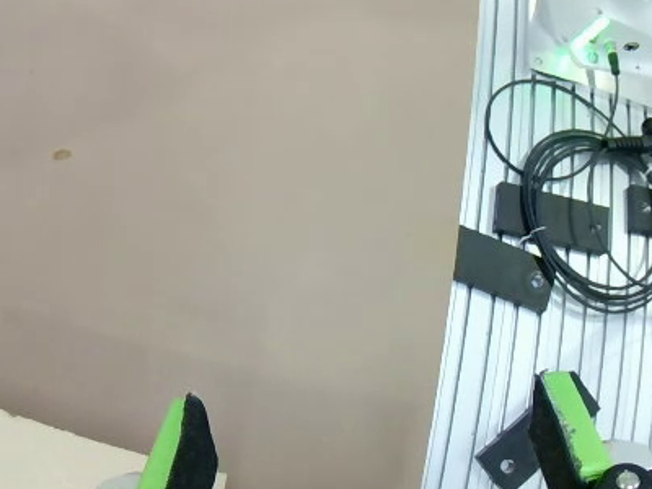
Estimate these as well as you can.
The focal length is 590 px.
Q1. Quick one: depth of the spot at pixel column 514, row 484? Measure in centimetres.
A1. 58.6 cm.

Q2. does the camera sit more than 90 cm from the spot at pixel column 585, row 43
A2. No.

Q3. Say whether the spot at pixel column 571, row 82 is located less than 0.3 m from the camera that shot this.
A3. No.

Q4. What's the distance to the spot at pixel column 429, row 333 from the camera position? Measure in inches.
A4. 19.2 in.

